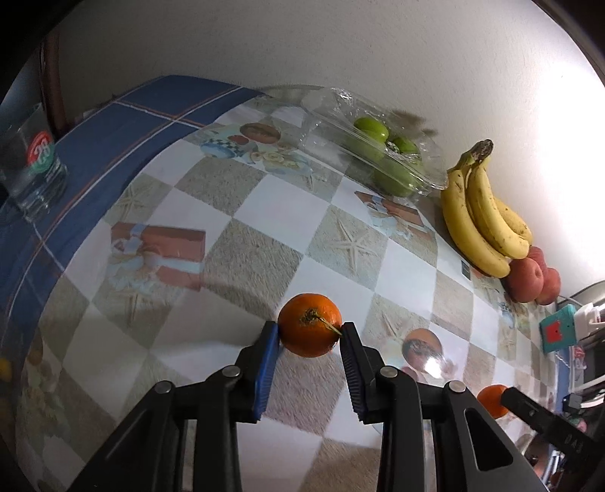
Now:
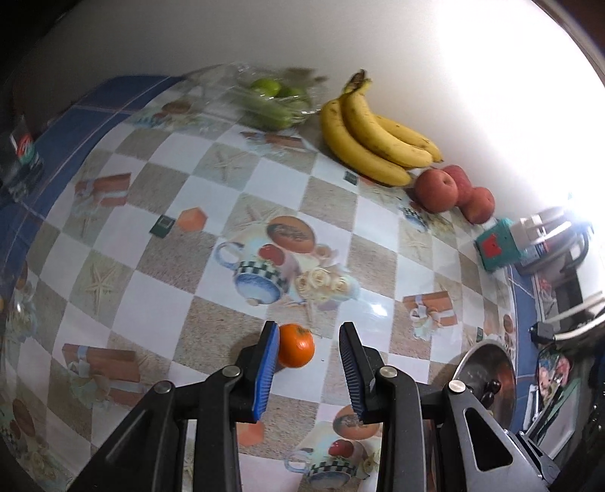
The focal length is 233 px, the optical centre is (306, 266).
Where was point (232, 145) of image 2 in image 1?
[352, 214]
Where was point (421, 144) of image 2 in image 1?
[521, 229]
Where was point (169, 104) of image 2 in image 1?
[251, 126]
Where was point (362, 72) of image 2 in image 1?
[489, 144]
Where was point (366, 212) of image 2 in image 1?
[479, 314]
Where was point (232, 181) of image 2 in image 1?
[361, 273]
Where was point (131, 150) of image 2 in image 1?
[202, 190]
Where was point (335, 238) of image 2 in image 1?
[457, 350]
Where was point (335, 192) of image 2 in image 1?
[458, 293]
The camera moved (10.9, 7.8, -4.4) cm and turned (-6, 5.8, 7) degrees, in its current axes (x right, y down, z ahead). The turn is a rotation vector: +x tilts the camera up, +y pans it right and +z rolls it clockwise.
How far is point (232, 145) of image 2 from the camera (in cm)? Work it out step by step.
Match in image 1: (352, 214)
Lens distortion: too large to triangulate
Depth ≈ 25.9 cm
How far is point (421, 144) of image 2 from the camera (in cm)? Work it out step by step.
Match in image 1: (521, 229)
Lens distortion: too large to triangulate
Depth ≈ 30.6 cm
